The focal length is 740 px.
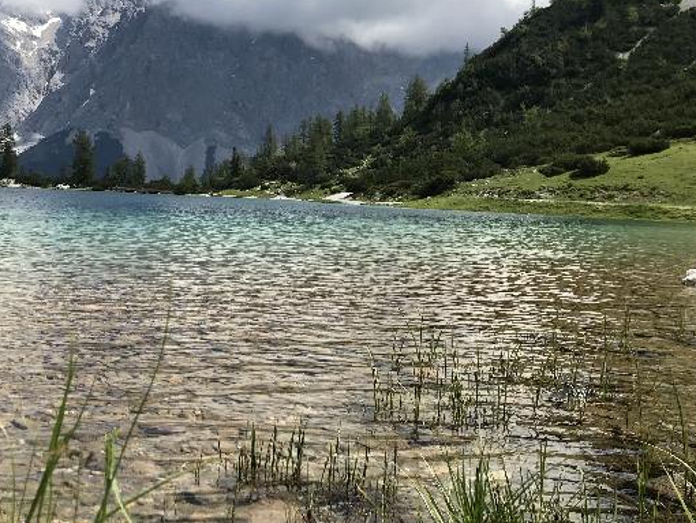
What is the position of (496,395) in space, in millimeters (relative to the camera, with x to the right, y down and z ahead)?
(2238, 2044, 11760)

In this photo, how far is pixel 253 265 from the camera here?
96.3 ft

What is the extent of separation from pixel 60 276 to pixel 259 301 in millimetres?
7337

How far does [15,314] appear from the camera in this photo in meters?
16.0

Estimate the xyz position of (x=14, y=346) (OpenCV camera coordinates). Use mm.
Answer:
(-6116, 1567, 13091)

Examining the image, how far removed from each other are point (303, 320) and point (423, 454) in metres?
9.07

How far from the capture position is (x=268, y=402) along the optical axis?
35.1 ft

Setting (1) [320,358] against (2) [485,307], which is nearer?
(1) [320,358]

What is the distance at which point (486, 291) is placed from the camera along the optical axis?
81.1 feet

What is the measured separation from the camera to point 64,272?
951 inches

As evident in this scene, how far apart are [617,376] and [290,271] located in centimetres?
1585

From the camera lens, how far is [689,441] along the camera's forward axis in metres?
9.39

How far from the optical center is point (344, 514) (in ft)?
22.6

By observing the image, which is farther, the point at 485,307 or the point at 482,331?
the point at 485,307

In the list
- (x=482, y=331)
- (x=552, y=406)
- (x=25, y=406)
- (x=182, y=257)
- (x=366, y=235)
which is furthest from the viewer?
(x=366, y=235)

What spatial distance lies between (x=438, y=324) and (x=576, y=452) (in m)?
9.04

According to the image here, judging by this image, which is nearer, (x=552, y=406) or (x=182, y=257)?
(x=552, y=406)

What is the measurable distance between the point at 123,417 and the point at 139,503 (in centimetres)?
284

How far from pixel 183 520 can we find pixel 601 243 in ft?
146

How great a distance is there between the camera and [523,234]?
55.2 meters

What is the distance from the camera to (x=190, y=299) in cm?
1997

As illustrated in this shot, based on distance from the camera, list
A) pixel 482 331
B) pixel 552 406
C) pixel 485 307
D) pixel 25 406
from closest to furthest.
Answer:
1. pixel 25 406
2. pixel 552 406
3. pixel 482 331
4. pixel 485 307

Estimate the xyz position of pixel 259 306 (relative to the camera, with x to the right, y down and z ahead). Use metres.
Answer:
(-2.33, 1.19, 19.42)
